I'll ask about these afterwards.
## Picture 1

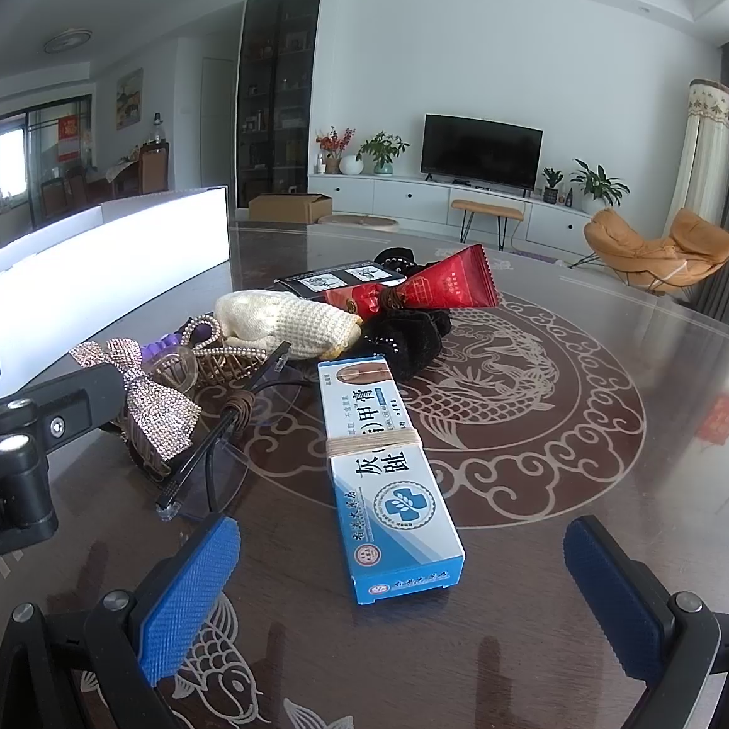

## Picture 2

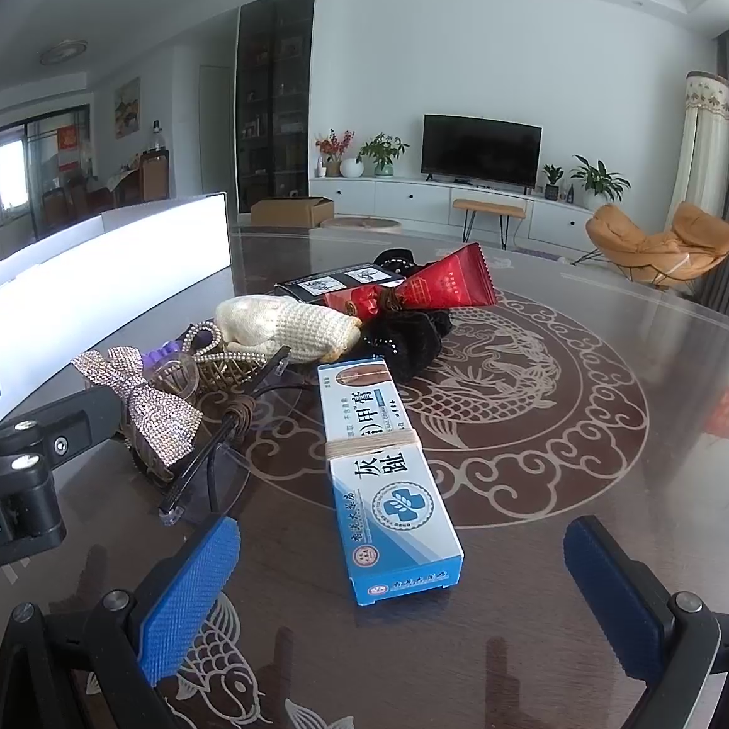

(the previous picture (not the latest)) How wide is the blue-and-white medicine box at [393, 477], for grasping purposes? Probably around 4.1 cm.
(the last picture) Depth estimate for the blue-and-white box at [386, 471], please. Looks like 16.3 cm.
